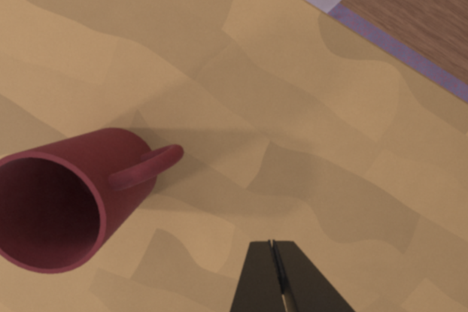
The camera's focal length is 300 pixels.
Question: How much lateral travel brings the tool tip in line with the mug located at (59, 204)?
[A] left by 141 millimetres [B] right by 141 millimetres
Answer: A

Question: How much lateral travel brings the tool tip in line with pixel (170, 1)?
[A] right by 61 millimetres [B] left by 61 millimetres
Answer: B

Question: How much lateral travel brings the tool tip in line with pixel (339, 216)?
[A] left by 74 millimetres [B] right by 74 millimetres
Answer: B

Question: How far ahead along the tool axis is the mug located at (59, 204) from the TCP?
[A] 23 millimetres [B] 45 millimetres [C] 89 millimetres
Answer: C

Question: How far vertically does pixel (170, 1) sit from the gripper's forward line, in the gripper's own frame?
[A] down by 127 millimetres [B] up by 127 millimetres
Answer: B

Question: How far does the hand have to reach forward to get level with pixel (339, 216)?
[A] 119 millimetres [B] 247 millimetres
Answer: A

